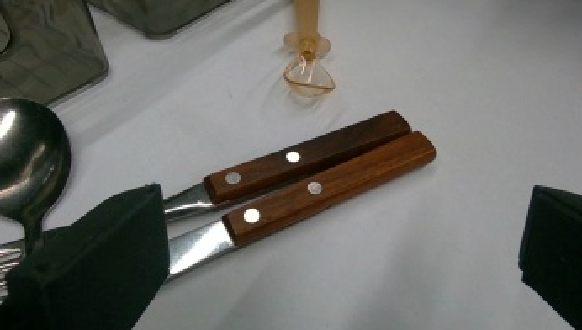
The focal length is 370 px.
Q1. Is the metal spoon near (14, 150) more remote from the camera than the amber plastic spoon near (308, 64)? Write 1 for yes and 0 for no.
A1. 0

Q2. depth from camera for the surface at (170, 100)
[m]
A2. 0.186 m

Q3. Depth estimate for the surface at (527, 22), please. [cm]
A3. 26.8 cm

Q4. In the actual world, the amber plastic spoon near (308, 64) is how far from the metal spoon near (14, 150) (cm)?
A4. 14.1 cm

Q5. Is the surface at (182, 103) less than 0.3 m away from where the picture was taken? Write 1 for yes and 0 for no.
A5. 1

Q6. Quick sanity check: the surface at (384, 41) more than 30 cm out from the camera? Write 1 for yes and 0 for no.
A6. 0

